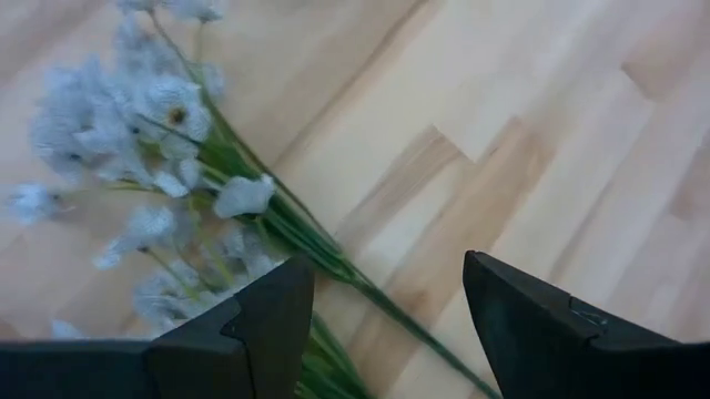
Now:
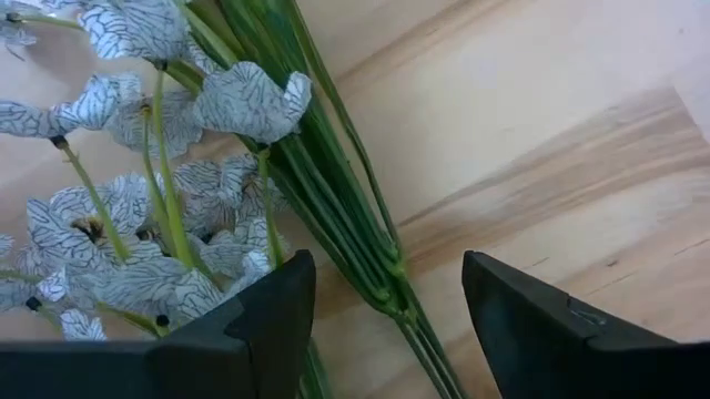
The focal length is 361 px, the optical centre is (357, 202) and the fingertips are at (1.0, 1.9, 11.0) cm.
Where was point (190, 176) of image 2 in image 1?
[209, 250]
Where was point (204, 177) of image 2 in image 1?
[217, 245]
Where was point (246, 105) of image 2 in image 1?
[245, 195]
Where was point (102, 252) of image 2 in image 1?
[180, 303]
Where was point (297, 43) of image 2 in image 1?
[250, 161]
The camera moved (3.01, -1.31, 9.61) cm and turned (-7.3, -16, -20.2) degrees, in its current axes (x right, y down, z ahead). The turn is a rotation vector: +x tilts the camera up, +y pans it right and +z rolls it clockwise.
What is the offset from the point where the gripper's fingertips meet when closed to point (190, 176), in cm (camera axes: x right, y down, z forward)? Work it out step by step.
Match in image 1: (209, 250)
Lens distortion: small
Corrected for the turn = (209, 250) rotated by (7.3, 16, 20.2) degrees = (317, 169)
Shift in x = 317 - 190 = 127 px
Pixels from centre = 317 - 357 = -40 px
Depth = (focal length * move right - pixels from centre * move ahead) / shift = (361 * 3.01 - (-40) * 9.61) / 127 = (1086.61 - (-384.4)) / 127 = 1471.01 / 127 = 11.6 cm
Right of the camera = (x - centre x) * depth / focal length = (190 - 357) * 11.6 / 361 = -5.4 cm
Down from the camera = (y - centre y) * depth / focal length = (176 - 202) * 11.6 / 361 = -0.8 cm
From the fingertips = (right, down, depth) - fingertips = (-5.4, -0.8, 11.6) - (1.0, 1.9, 11.0) = (-6.4, -2.7, 0.6) cm
Would the fingertips close on that exact spot? no
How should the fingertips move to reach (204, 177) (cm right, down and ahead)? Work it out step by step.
Match in image 1: (217, 245)
Lens distortion: small
Corrected for the turn = (217, 245) rotated by (7.3, 16, 20.2) degrees = (324, 168)
Shift in x = 324 - 204 = 120 px
Pixels from centre = 324 - 357 = -33 px
Depth = (focal length * move right - pixels from centre * move ahead) / shift = (361 * 3.01 - (-33) * 9.61) / 120 = (1086.61 - (-317.13)) / 120 = 1403.74 / 120 = 11.7 cm
Right of the camera = (x - centre x) * depth / focal length = (204 - 357) * 11.7 / 361 = -5.0 cm
Down from the camera = (y - centre y) * depth / focal length = (177 - 202) * 11.7 / 361 = -0.8 cm
From the fingertips = (right, down, depth) - fingertips = (-5.0, -0.8, 11.7) - (1.0, 1.9, 11.0) = (-6.0, -2.7, 0.7) cm
Would the fingertips close on that exact spot? no
